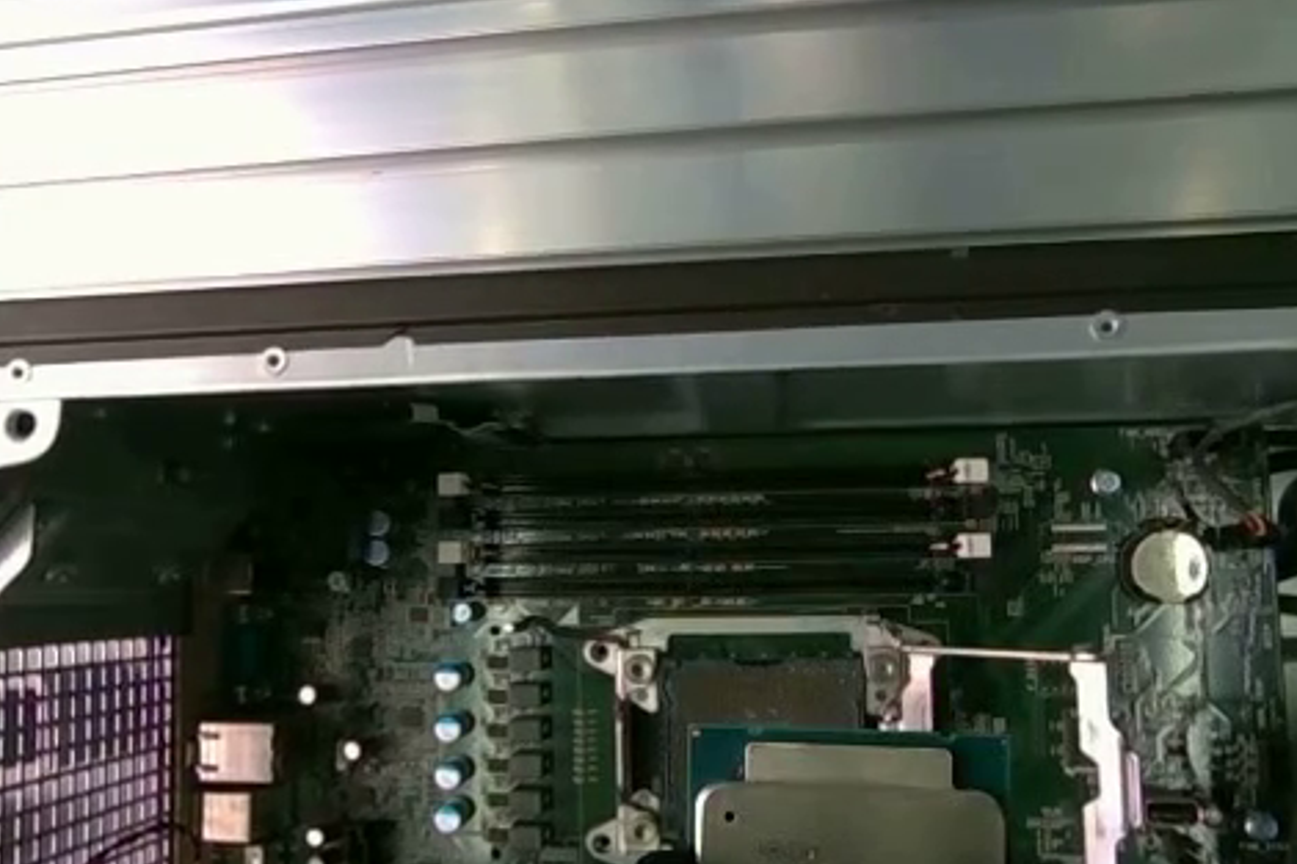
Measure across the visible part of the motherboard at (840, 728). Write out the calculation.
Physical size ≈ 30.4 cm
Edge pixels: (188, 737), (1284, 723)
Size in pixels = √((1284 − 188)² + (737 − 723)²) = 1096 px
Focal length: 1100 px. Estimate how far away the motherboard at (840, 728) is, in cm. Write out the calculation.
Depth = focal length × physical size / size in pixels = 1100 × 30.4 / 1096 = 30.5 cm
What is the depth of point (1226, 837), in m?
0.29
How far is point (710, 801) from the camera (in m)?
0.15
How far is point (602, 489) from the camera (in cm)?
32.8
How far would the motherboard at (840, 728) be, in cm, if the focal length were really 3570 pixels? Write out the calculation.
Depth = focal length × physical size / size in pixels = 3570 × 30.4 / 1096 = 99.0 cm
